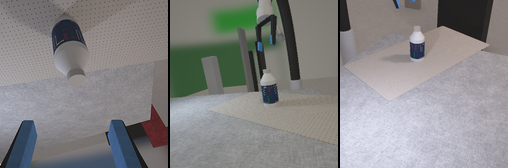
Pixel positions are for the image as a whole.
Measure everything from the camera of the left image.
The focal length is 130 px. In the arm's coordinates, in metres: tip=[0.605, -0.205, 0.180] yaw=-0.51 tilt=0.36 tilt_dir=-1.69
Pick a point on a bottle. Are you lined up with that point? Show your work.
Bottle: at (70, 50)
Going straight down, the gripper lands at: (53, 11)
Error right in the picture ≈ 0.017 m
Error up in the picture ≈ -0.016 m
Picture right, in the arm's axes = (cos(yaw), sin(yaw)) = (cos(-0.51), sin(-0.51)) = (0.873, -0.488)
Picture up, in the arm's axes = (-sin(yaw), cos(yaw)) = (0.488, 0.873)
Move = error right × picture right + error up × picture up = 0.017 × (0.873, -0.488) + (-0.016) × (0.488, 0.873) = (0.007, -0.022) m
Goal = tip + move = (0.605, -0.205) + (0.007, -0.022) = (0.612, -0.227) m
Length of the move = √(0.007² + (-0.022)²) = 0.023 m
Lined up (within 0.02 m)? 0.023 ≥ 0.02, so no
